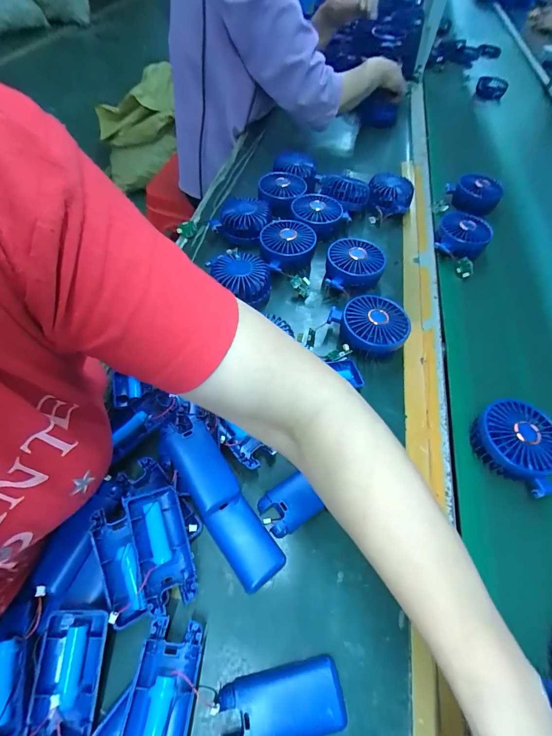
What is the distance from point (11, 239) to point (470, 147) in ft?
4.57

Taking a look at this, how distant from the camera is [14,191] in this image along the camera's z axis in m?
0.14

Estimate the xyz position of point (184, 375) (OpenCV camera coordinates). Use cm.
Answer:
(-5.0, 0.4, 19.1)

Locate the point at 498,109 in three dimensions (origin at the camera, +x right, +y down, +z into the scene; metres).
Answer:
(0.616, -0.716, 0.964)

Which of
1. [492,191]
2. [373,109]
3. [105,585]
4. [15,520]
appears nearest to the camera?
[15,520]

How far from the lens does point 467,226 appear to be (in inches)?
22.65

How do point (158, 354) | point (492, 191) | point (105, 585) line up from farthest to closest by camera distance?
1. point (492, 191)
2. point (105, 585)
3. point (158, 354)

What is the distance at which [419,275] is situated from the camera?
0.57 meters

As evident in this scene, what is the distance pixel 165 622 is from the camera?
27.7cm

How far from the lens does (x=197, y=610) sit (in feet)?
1.01

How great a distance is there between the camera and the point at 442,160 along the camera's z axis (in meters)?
1.20

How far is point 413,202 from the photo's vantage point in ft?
2.08

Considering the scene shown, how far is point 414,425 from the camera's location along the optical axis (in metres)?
0.42

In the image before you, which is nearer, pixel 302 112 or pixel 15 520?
pixel 15 520

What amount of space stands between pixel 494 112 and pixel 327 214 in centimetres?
81.2

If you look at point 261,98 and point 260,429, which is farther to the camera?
point 261,98

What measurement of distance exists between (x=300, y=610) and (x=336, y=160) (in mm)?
852

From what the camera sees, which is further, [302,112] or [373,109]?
[373,109]

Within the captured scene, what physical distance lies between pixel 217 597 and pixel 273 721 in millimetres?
94

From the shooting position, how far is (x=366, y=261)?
1.669 ft

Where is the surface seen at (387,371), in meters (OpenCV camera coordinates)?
(0.145, 0.004, 0.454)

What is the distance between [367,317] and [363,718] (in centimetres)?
38.5

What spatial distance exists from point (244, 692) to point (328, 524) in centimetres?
14.4
